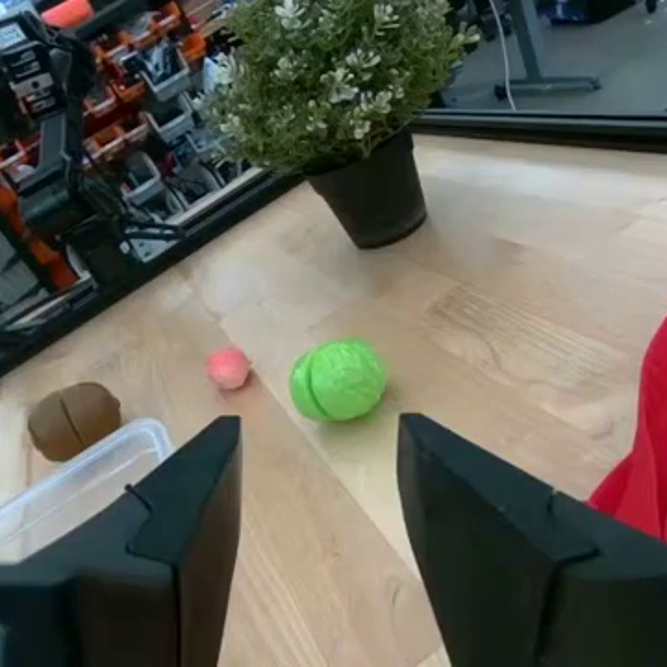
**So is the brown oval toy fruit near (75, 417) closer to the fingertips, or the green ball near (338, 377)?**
Closer one's the green ball.

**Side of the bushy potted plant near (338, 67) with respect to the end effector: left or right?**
Right.

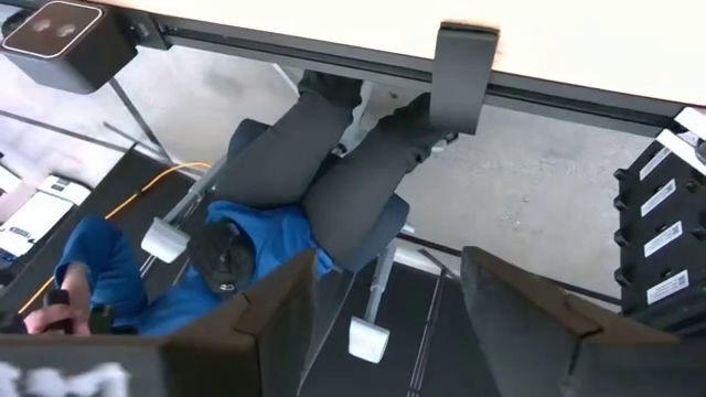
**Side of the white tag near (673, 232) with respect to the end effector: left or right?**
Right.

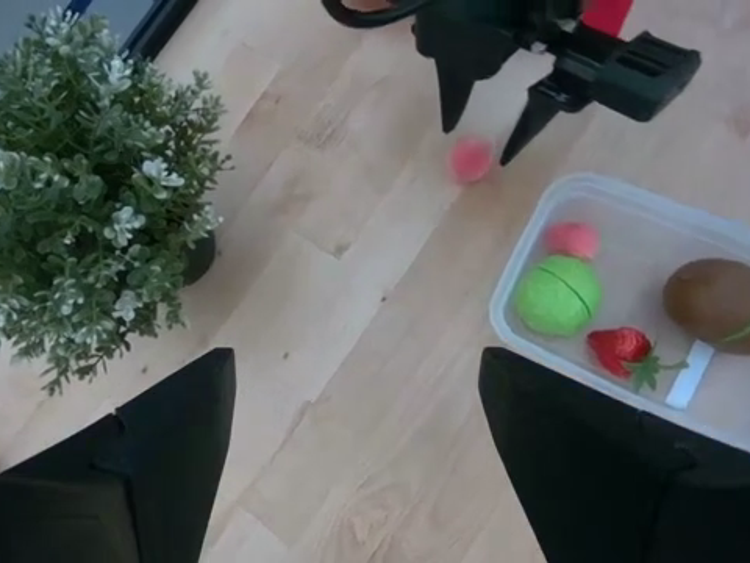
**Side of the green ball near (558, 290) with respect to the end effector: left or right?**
Right.

